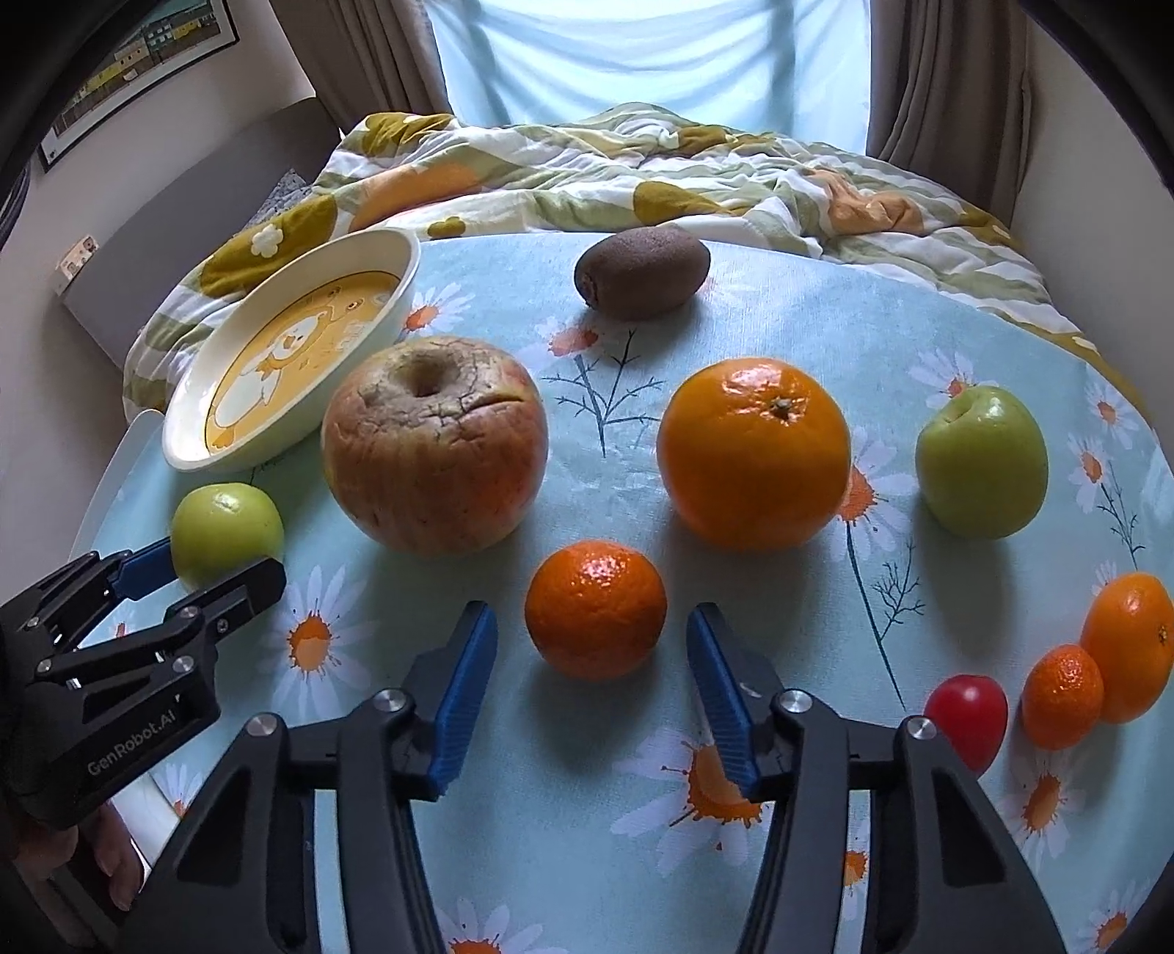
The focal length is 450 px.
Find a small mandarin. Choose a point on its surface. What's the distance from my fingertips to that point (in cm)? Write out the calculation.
Where the fingertips would meet: at (591, 625), depth ≈ 12.9 cm
Small mandarin: at (596, 604), depth ≈ 10.6 cm
Ahead = object depth - fingertip depth = 10.6 - 12.9 = -2.3 cm
Right of the fingertips ≈ 0.1 cm
Down from the fingertips ≈ -1.2 cm
Distance = √(ahead² + right² + down²) = √((-2.3)² + 0.1² + (-1.2)²) = 2.6 cm
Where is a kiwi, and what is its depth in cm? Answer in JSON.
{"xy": [642, 273], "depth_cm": 17.4}
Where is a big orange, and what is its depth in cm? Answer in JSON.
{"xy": [752, 442], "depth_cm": 10.5}
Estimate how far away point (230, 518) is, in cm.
12.8
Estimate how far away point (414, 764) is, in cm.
6.4
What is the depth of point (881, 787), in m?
0.06
